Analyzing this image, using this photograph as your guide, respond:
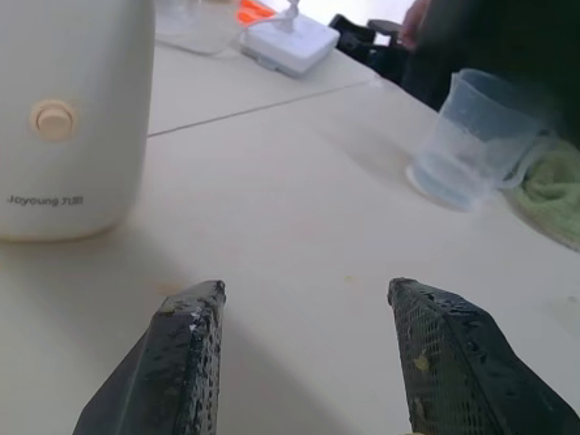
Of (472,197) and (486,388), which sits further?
(472,197)

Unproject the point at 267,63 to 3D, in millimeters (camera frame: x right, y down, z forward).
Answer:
(-29, -185, 637)

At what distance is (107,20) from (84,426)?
8.99 inches

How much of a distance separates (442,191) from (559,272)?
134mm

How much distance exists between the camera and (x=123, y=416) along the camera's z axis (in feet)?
0.20

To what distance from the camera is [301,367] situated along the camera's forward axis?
282 millimetres

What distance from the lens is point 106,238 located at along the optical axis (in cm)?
30.8

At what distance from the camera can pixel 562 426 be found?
6.3 cm

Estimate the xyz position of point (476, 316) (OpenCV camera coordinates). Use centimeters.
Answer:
(2.9, 1.6, 8.2)

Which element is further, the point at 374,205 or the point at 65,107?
the point at 374,205

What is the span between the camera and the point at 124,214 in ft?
1.07

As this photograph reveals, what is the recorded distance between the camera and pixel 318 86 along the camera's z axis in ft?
2.14

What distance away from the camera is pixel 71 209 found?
0.948 ft

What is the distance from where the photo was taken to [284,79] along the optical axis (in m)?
0.63

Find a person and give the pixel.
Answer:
[574,47]

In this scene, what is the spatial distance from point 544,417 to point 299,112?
1.702 feet

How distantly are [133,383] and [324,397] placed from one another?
22.2cm

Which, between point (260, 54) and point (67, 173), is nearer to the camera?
point (67, 173)
